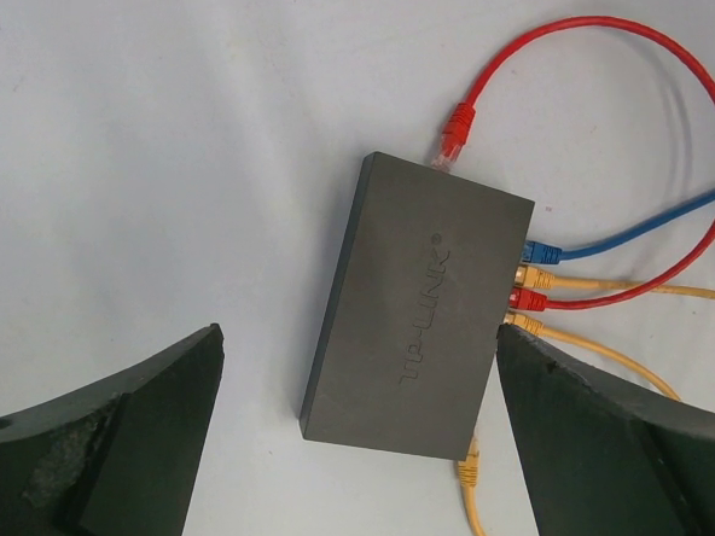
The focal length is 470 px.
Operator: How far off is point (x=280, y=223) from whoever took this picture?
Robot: 25.7 centimetres.
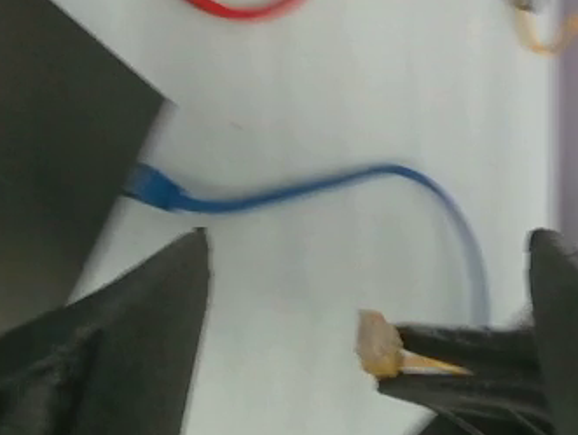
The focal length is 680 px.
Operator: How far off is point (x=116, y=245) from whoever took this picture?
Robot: 27.6 centimetres.
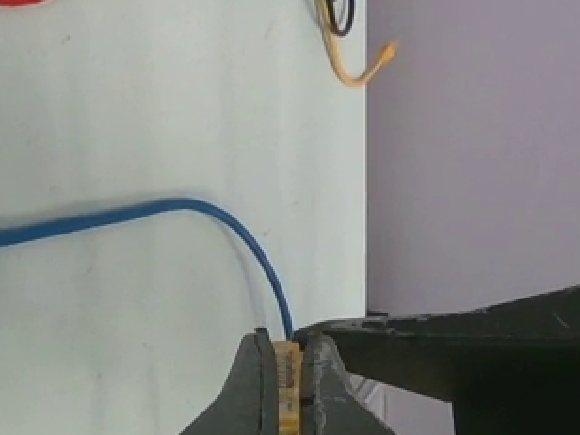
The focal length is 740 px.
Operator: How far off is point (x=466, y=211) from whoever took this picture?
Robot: 81.2 centimetres.
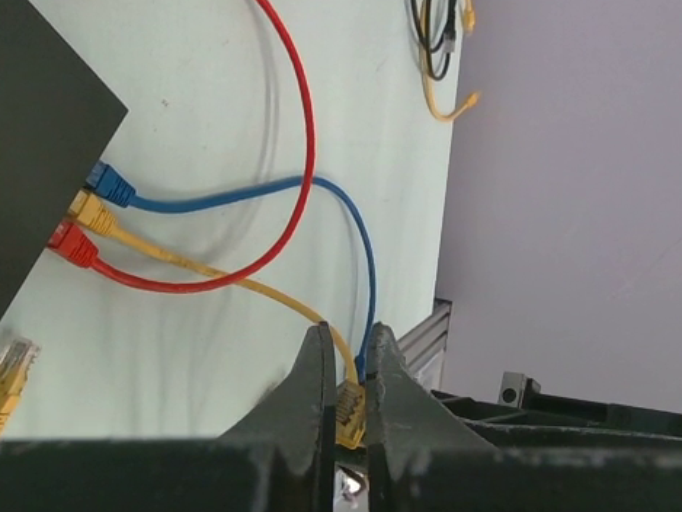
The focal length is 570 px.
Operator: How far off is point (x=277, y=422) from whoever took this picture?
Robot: 8.2 centimetres.
